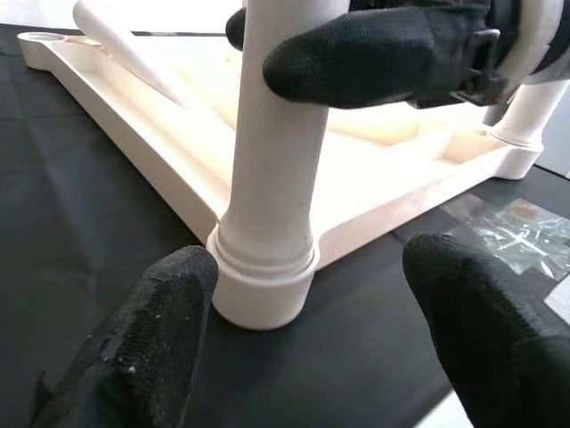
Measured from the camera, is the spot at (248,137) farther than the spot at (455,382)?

yes

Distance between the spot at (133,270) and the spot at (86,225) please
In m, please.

0.05 metres

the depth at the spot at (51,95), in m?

0.37 metres

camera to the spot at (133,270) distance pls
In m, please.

0.19 metres

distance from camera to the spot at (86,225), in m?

0.22 metres

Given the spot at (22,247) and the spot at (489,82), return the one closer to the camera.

the spot at (489,82)

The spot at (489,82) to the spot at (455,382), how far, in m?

0.11 metres

